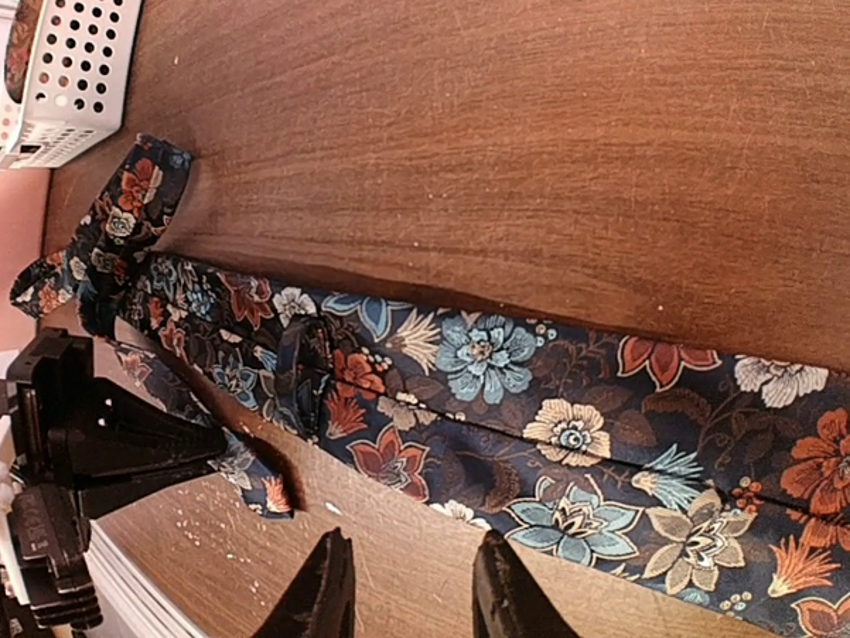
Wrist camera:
what side of the white perforated basket at pixel 72,108 is the gripper on, horizontally speaking, in this image?
right
Is the gripper positioned left of the patterned fabric at pixel 682,471? (Y/N)
Y.
moving the gripper 40 mm forward: do the fingertips end up past the patterned fabric at pixel 682,471? (Y/N)
Y.
